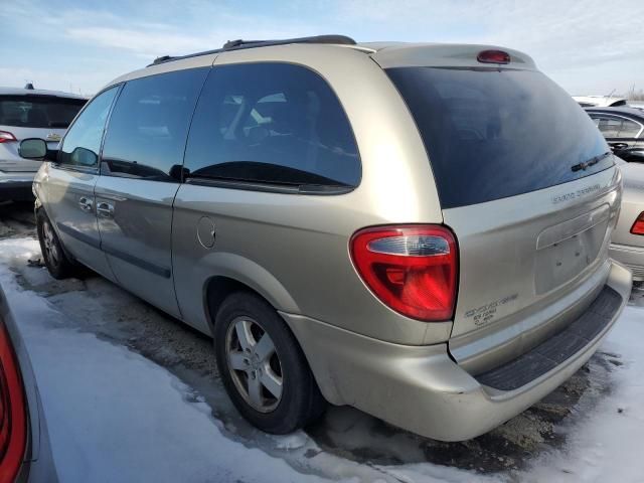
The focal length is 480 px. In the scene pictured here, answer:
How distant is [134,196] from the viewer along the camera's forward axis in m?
2.79

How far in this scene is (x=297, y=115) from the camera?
2.02m

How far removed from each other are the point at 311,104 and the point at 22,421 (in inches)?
57.0

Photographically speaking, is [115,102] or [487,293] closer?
[487,293]

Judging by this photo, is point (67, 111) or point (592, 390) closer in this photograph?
point (592, 390)

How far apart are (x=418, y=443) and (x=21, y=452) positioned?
5.49 ft

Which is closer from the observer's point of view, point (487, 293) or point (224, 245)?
point (487, 293)

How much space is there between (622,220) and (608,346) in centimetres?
120

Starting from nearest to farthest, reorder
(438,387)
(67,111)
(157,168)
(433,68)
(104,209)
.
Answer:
(438,387), (433,68), (157,168), (104,209), (67,111)

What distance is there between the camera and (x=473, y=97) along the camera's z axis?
77.2 inches

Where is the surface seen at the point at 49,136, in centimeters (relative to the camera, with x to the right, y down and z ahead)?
(-368, -142, 652)

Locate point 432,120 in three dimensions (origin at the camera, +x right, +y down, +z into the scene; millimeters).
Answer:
(404, -444, 1765)

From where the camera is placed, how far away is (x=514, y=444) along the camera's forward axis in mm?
2227

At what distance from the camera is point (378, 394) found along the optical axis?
1.75 meters

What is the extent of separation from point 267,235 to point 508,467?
1442mm

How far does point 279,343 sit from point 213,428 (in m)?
0.63

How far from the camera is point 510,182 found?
1.84 metres

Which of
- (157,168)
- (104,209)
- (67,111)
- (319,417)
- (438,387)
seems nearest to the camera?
(438,387)

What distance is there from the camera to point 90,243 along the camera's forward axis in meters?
3.52

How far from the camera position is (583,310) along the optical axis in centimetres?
232

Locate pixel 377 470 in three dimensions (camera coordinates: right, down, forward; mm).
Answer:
(238, 977, 2055)

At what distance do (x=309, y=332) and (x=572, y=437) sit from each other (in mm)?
1399

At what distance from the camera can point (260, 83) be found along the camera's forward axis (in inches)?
87.1
